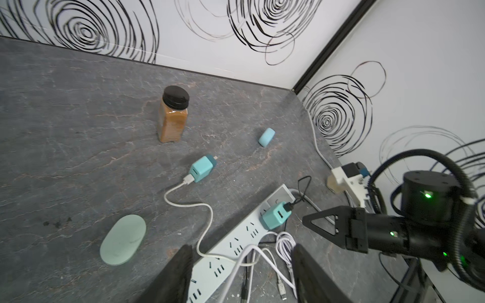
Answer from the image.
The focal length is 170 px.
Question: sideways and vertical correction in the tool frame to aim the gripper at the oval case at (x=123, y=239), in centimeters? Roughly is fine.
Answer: It's 15 centimetres to the left and 11 centimetres down in the gripper's frame.

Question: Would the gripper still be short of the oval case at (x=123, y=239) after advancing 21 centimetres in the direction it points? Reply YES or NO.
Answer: NO.

